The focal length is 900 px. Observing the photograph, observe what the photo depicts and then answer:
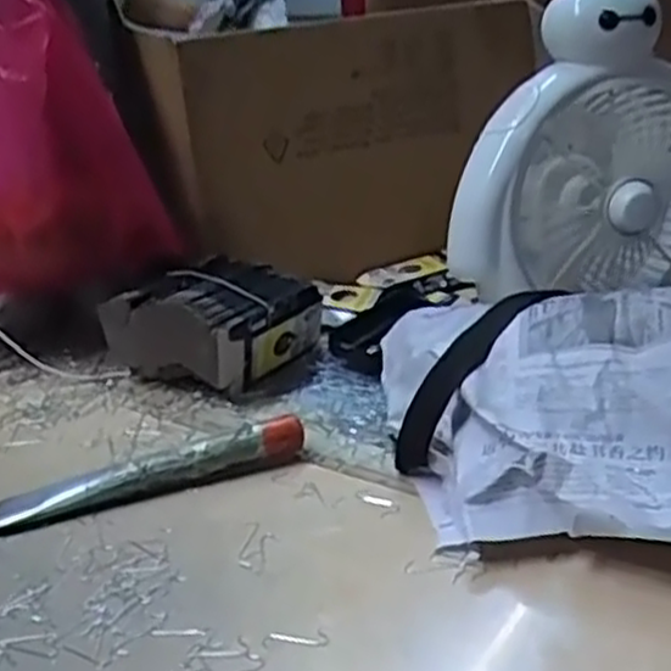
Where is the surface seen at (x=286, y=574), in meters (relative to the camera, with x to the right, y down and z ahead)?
(-0.028, 0.140, 0.519)

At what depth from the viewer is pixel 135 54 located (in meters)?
0.796

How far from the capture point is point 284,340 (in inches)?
29.72

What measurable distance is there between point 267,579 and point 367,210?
481 mm

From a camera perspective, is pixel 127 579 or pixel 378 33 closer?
pixel 127 579

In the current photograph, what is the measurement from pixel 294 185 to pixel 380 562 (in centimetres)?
44.5

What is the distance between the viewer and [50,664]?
476 mm

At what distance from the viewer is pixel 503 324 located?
2.017ft

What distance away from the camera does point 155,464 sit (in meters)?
0.612

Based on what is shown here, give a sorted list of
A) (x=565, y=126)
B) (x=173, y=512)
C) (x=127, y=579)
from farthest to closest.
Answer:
(x=565, y=126) > (x=173, y=512) > (x=127, y=579)

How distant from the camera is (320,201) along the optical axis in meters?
0.892

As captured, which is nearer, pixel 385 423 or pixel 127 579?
pixel 127 579

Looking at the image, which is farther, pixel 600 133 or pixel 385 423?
pixel 600 133

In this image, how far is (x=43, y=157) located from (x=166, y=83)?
14.2 cm

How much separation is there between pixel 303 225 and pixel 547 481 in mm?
468

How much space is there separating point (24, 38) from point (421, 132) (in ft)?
1.206

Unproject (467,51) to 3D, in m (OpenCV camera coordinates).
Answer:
(0.125, -0.266, 0.868)

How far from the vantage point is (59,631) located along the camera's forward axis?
499 millimetres

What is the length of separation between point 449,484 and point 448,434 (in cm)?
5.1

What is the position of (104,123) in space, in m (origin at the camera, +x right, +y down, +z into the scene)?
(-0.189, -0.172, 0.754)

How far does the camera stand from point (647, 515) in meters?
0.483

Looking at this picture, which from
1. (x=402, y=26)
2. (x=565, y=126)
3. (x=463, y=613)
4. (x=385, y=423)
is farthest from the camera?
(x=402, y=26)

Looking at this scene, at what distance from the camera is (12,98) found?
0.705 metres
